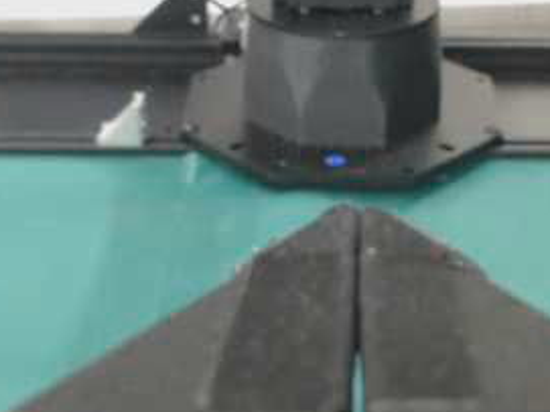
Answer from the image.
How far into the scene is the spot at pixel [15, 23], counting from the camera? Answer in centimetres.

Looks like 104.5 cm.

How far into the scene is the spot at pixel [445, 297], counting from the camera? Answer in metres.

Maybe 0.119 m.

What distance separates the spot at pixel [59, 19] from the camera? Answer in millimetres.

The spot at pixel [59, 19] sits about 1044 mm away.

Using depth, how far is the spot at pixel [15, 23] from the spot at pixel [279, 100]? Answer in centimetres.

Straight line: 35.6 cm.

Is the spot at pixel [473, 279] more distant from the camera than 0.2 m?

No

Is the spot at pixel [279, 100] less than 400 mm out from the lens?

No

